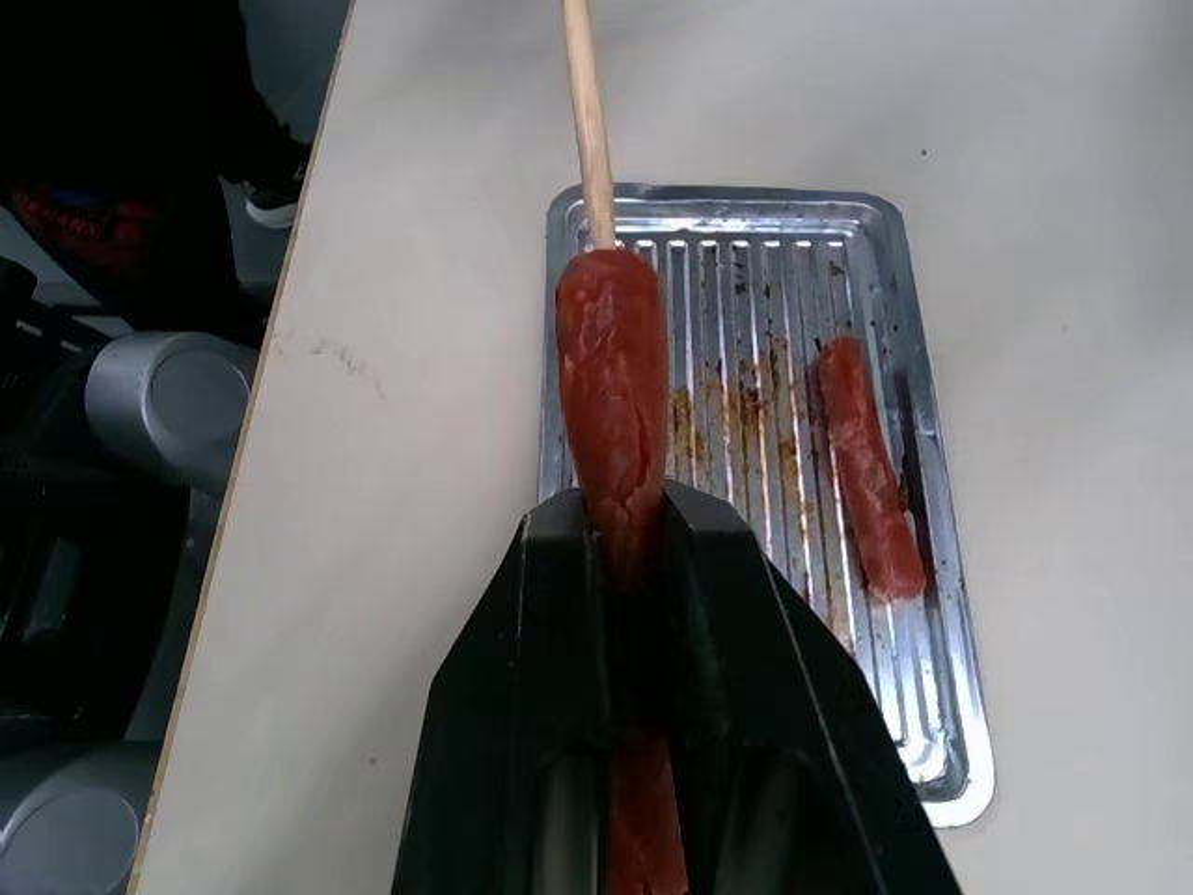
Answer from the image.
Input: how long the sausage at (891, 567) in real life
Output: I'd say 9.2 cm.
